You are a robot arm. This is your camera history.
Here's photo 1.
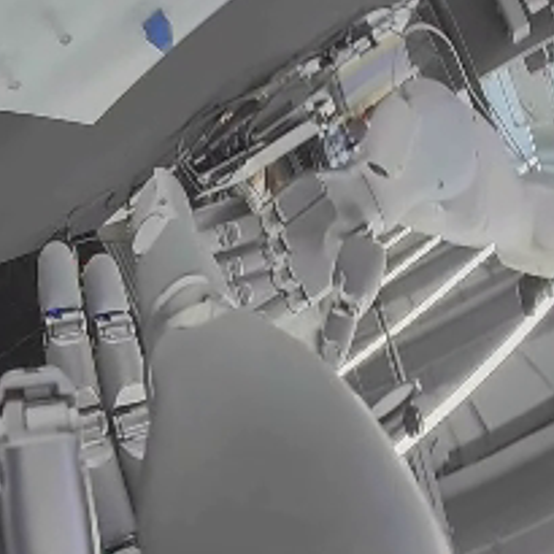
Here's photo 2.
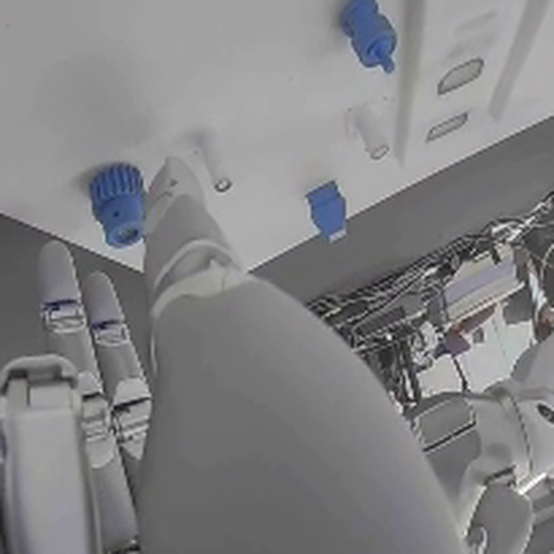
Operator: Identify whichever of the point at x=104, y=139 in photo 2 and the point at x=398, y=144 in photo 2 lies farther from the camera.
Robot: the point at x=398, y=144 in photo 2
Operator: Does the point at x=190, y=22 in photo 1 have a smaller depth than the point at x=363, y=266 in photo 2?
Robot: yep
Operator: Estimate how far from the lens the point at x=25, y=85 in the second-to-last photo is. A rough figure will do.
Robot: 21 centimetres
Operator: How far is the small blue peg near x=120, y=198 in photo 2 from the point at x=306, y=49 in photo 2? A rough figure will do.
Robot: 8 centimetres
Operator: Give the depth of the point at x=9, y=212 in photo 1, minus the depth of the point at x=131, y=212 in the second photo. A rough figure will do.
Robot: 24 centimetres
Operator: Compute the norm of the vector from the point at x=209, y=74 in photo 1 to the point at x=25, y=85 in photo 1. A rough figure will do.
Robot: 28 centimetres
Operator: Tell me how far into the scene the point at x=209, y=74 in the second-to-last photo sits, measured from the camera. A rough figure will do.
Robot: 45 centimetres
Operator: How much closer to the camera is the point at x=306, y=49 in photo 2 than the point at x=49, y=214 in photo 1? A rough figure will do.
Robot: 37 centimetres
